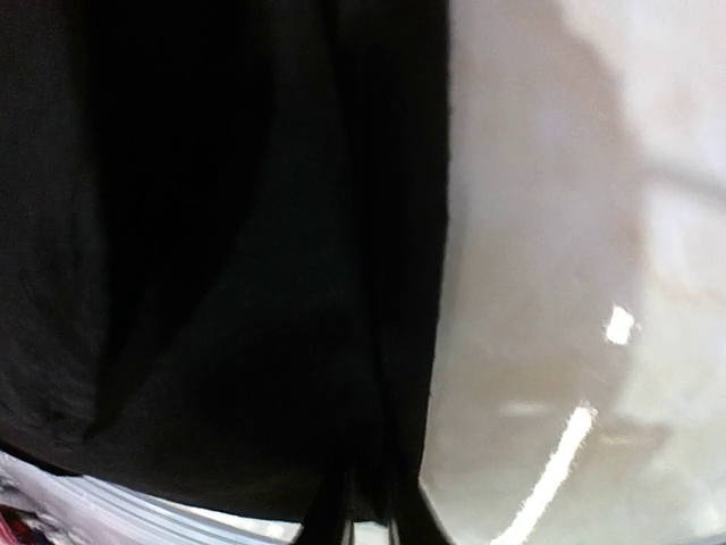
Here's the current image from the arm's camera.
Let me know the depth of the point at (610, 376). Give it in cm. approx. 7.2 cm
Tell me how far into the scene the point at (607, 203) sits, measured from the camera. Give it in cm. approx. 5.5 cm
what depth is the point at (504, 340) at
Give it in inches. approx. 2.8 in
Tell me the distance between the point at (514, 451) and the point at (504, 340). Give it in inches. approx. 1.5 in
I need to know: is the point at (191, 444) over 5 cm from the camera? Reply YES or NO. YES
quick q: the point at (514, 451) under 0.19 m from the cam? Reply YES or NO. YES
